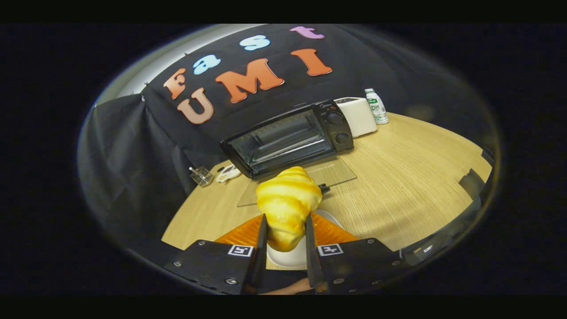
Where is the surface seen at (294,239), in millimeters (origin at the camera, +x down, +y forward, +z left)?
(69, 111, -28)

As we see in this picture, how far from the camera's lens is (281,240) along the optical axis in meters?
0.113

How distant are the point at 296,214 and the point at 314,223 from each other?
0.023 m

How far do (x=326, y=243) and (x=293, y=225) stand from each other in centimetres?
4.5

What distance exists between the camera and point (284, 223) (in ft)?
0.385

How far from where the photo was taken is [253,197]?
0.386 meters

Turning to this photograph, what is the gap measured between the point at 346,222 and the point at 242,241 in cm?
19.4

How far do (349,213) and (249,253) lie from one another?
0.689 ft

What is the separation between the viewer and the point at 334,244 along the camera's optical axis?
6.7 cm

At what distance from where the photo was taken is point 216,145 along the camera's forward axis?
1004 millimetres

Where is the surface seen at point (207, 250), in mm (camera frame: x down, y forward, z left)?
(55, 64, 42)

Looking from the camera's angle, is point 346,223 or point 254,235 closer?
point 254,235

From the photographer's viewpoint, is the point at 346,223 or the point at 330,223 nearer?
the point at 330,223

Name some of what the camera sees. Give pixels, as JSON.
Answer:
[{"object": "clear small container", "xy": [201, 176]}, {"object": "green label", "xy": [377, 106]}, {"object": "white box-shaped appliance", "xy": [358, 116]}, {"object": "white plate", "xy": [292, 258]}, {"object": "black toaster oven", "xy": [288, 138]}, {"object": "golden croissant", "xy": [287, 201]}]

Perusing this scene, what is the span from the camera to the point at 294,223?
116 mm

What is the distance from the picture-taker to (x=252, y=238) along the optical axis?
9.6cm

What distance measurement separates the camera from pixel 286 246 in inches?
4.36

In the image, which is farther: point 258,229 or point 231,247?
point 258,229
